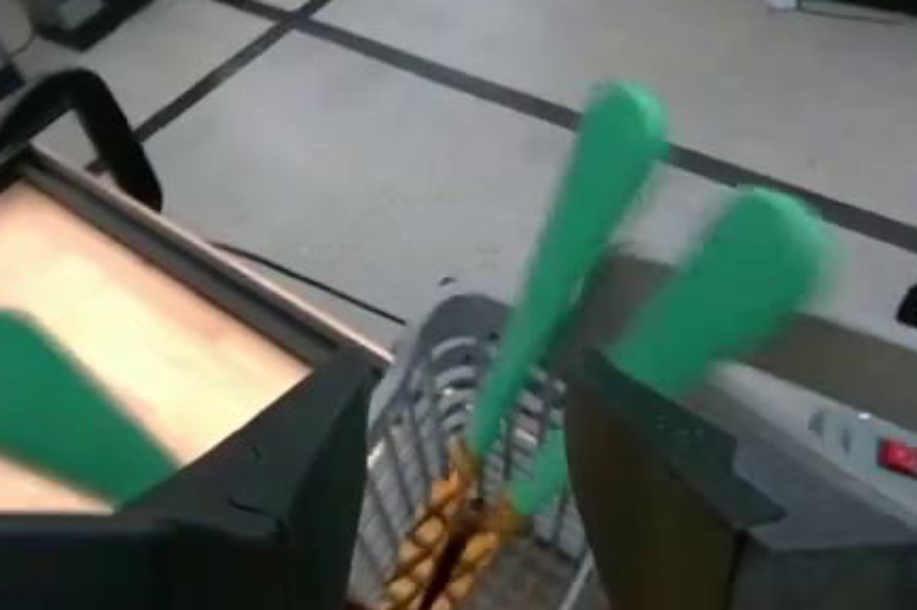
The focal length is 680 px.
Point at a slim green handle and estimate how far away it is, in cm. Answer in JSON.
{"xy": [24, 401], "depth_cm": 11.9}
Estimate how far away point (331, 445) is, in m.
0.071
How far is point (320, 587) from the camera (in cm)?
6.9
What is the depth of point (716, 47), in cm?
177.0
